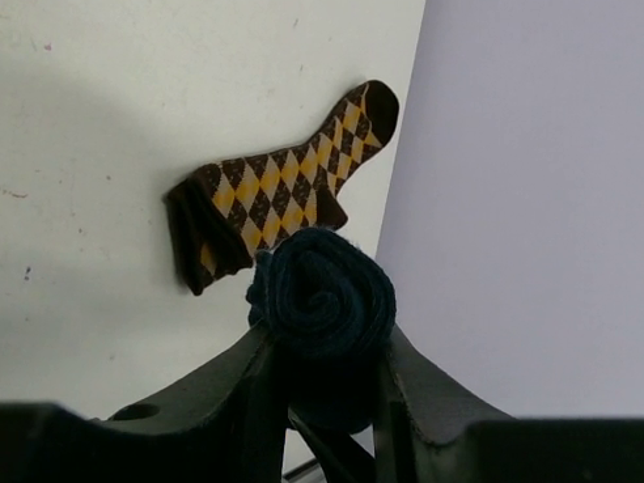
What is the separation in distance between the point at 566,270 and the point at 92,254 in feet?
1.736

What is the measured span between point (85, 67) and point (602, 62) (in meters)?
0.605

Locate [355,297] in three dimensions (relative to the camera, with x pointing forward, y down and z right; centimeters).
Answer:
(12.0, 1.3, 0.8)

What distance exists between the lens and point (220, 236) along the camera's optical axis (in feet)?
1.136

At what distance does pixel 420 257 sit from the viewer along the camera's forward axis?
0.680 m

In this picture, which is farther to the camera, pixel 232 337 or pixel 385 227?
pixel 385 227

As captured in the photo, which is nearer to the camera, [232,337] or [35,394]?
[35,394]

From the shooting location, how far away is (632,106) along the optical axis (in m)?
0.597

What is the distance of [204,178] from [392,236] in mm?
409

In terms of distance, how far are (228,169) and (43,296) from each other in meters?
0.141

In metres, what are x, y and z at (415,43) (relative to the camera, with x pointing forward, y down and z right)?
(0.675, -0.260, 0.124)

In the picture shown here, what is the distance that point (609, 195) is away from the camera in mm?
593

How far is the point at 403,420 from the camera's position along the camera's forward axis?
0.236 ft

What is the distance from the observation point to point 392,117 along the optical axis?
0.547 meters

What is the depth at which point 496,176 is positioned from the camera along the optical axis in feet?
2.144

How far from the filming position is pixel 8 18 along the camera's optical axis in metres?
0.221

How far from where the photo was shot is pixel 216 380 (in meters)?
0.090

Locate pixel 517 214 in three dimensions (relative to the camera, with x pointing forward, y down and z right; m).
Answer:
(0.635, -0.035, 0.248)

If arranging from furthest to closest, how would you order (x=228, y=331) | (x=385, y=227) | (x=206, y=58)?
(x=385, y=227) → (x=228, y=331) → (x=206, y=58)

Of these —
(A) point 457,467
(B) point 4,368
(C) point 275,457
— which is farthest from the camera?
(B) point 4,368

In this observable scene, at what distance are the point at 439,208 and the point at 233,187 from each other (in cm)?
38.7

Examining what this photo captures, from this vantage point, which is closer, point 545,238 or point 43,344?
point 43,344

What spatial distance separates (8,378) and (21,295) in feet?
0.130
